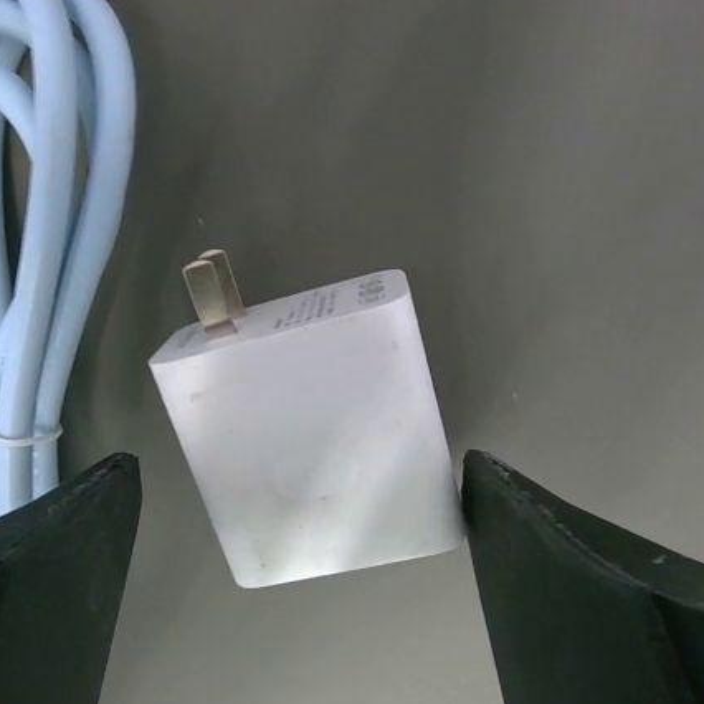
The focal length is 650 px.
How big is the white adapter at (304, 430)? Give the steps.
Physical size ≈ 5.9 cm
Endpoints: (273, 301), (338, 571)
Apparent size = √((338 - 273)² + (571 - 301)²) = 278 px
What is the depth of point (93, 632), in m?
0.116
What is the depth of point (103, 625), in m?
0.122
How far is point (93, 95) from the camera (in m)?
0.119
